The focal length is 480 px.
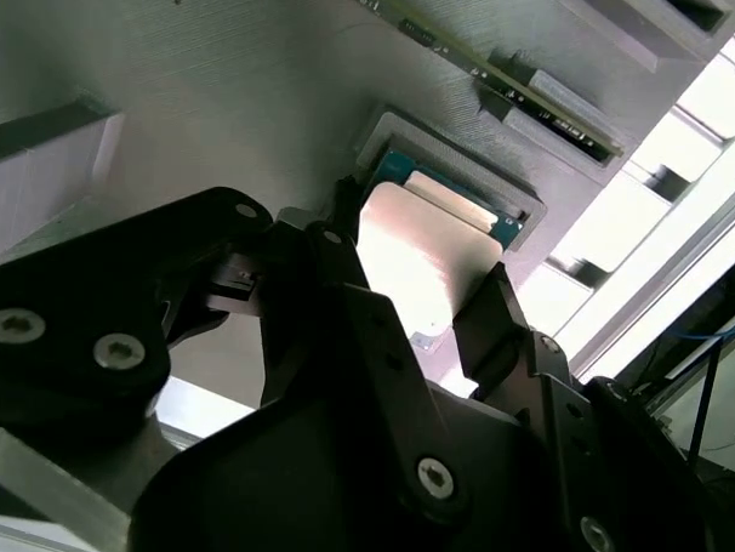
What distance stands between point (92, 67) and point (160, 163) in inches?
1.23

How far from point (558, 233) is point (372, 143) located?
0.071m

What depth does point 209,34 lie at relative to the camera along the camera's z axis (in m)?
0.133

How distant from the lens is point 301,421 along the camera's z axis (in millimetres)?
71

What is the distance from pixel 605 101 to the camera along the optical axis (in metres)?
0.139

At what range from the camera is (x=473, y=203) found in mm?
141

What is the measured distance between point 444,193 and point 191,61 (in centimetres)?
8.2

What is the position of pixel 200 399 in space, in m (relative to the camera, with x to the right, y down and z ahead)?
(-0.073, 0.054, 0.209)

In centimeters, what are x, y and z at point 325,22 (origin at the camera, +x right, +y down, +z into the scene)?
(-1.1, -6.9, 13.1)

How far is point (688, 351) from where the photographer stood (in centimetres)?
96.3

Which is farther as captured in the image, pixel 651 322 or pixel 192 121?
pixel 651 322

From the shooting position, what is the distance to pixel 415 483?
61 millimetres

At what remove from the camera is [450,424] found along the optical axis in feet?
0.273

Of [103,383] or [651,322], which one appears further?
[651,322]

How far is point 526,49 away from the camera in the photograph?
0.435 feet

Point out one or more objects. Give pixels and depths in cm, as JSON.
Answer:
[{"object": "cpu", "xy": [438, 227], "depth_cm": 13.9}]

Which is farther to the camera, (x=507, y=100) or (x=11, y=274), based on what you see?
(x=507, y=100)

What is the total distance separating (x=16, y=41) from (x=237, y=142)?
65 millimetres
